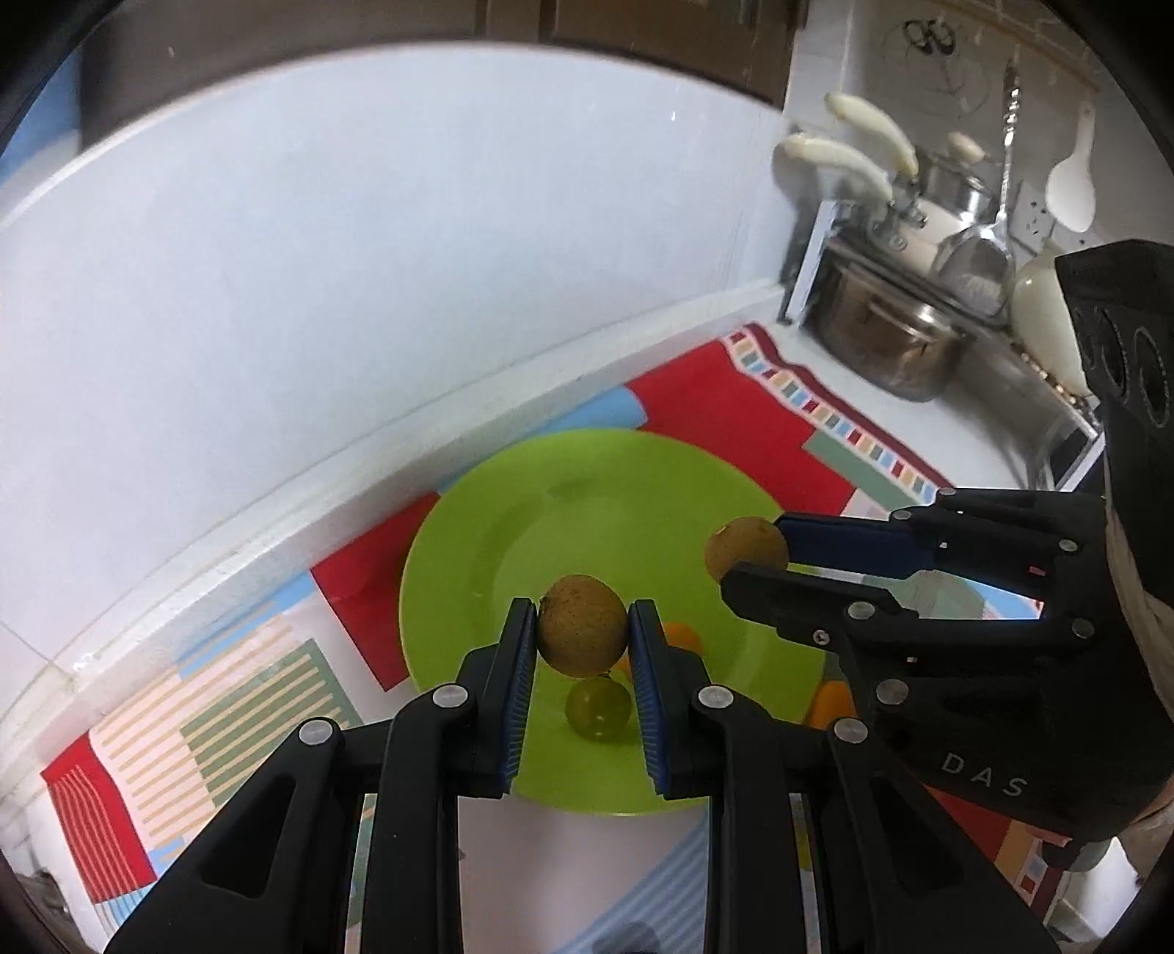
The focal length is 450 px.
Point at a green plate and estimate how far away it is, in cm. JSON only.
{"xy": [625, 508], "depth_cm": 26.3}
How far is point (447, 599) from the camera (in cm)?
20.9
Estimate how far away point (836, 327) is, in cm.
41.5
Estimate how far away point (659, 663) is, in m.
0.092
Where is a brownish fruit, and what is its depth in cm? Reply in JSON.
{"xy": [580, 614], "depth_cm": 11.2}
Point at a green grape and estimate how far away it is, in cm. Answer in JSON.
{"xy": [596, 707], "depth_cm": 16.9}
